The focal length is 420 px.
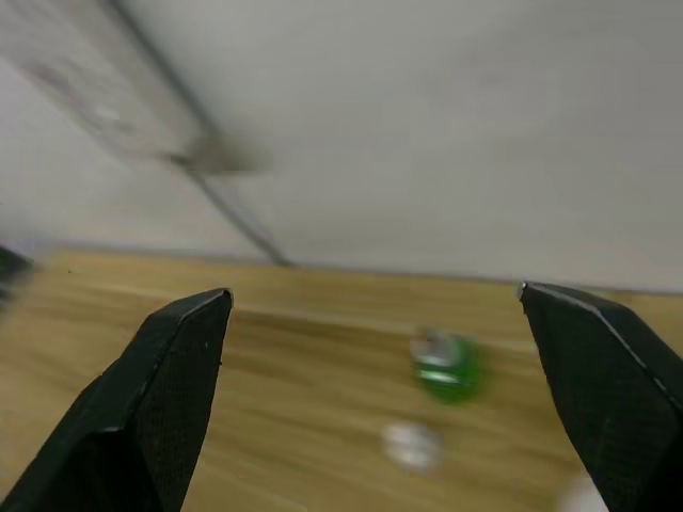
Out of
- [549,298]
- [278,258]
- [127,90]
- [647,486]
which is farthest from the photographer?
[278,258]

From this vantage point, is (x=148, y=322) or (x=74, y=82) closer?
(x=148, y=322)

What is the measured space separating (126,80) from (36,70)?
0.062 m

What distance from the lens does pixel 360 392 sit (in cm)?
34.3

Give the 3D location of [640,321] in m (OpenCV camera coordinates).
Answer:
(0.052, 0.011, 0.072)

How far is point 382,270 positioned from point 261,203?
12.9cm

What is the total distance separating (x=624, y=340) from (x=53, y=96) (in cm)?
31.0

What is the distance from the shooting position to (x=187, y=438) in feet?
0.237

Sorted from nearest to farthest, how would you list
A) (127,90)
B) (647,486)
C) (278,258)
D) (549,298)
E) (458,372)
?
(647,486) → (549,298) → (127,90) → (458,372) → (278,258)

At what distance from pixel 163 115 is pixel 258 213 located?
147mm

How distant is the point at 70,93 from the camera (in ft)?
0.789

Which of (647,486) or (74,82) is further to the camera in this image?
(74,82)

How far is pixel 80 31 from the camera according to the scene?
19.8 centimetres

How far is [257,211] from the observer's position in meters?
0.371

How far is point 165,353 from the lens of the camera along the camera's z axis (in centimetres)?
6.6

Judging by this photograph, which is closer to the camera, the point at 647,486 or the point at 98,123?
the point at 647,486

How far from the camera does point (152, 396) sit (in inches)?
2.42

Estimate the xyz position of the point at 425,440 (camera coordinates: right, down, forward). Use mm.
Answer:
(59, 129, 296)

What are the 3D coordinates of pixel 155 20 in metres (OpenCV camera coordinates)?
(-0.104, -0.132, 0.227)

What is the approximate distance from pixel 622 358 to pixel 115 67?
248 mm

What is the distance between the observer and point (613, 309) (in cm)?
7.4

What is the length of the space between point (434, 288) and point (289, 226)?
142mm

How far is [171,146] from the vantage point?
25.3cm
